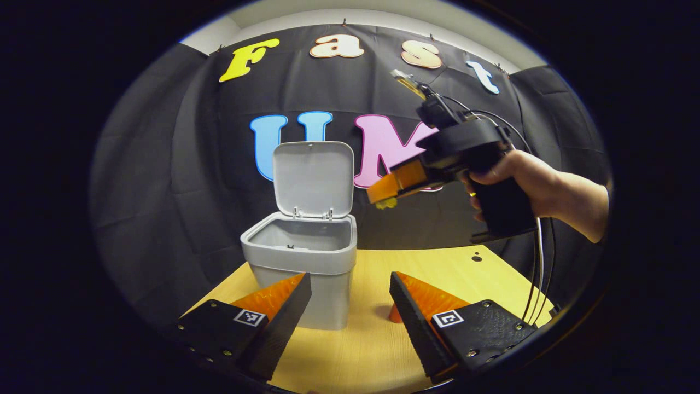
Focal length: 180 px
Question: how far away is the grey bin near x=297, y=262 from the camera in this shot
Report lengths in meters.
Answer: 0.247

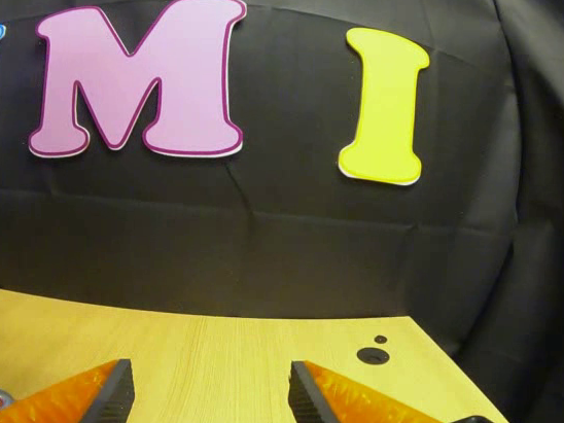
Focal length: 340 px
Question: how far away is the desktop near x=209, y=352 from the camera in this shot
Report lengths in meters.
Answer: 0.468

